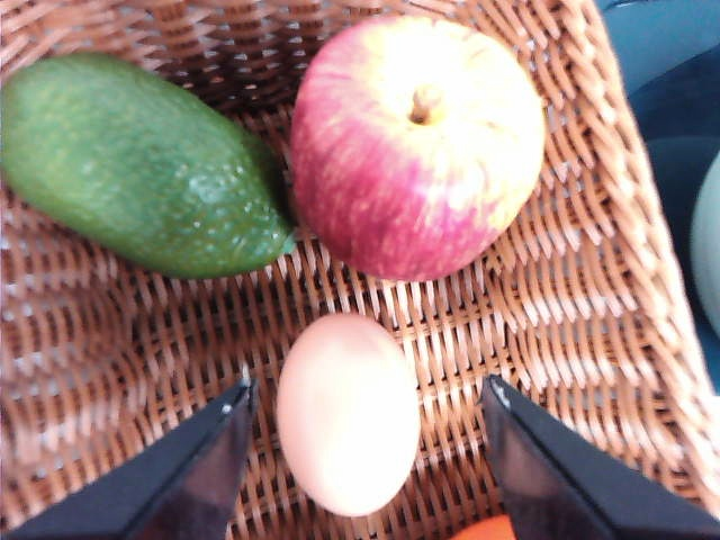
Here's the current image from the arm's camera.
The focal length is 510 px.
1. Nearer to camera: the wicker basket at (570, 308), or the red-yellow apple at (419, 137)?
the red-yellow apple
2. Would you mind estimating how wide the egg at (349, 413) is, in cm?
4 cm
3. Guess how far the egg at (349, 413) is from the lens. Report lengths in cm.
14 cm
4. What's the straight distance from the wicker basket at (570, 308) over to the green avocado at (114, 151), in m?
0.14 m
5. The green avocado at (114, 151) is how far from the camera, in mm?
127 mm
